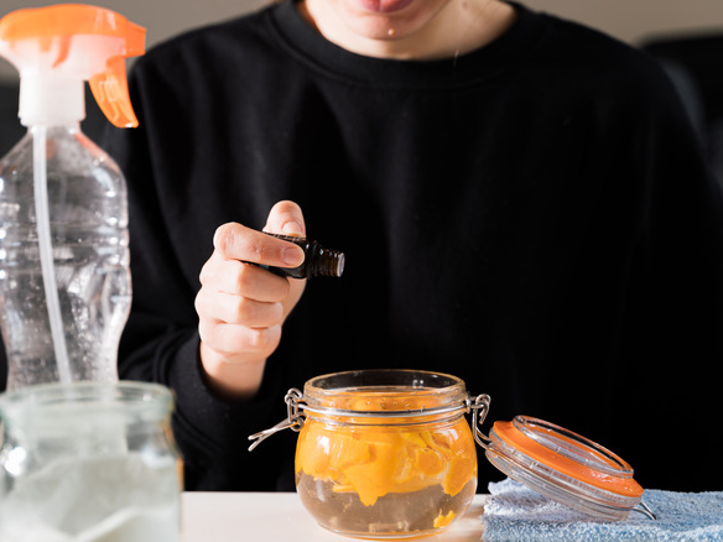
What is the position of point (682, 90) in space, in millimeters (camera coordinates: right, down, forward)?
(595, -334, 1726)

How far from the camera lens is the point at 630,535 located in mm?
508

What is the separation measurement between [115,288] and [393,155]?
35cm

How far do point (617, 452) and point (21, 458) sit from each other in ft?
2.37

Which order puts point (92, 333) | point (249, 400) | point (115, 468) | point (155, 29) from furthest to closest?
point (155, 29) → point (249, 400) → point (92, 333) → point (115, 468)

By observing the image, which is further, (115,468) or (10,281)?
(10,281)

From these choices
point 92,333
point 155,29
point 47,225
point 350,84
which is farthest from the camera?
point 155,29

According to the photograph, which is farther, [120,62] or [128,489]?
[120,62]

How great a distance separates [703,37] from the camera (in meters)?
1.95

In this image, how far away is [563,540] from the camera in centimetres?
50

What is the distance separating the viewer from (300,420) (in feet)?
1.88

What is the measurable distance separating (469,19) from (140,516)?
68 centimetres

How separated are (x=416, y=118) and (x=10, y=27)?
51 centimetres

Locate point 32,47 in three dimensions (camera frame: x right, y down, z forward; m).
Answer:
(-0.17, -0.12, 0.47)

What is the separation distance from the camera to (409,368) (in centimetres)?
91

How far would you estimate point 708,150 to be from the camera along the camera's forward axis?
182 centimetres

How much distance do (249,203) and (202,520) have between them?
44 cm

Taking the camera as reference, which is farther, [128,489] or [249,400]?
[249,400]

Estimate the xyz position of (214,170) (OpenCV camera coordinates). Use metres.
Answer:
(-0.15, -0.10, 0.93)

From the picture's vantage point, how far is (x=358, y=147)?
92 centimetres

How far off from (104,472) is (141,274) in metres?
0.55

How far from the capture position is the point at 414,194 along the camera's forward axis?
911 mm

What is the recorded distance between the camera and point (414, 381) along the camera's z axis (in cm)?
58
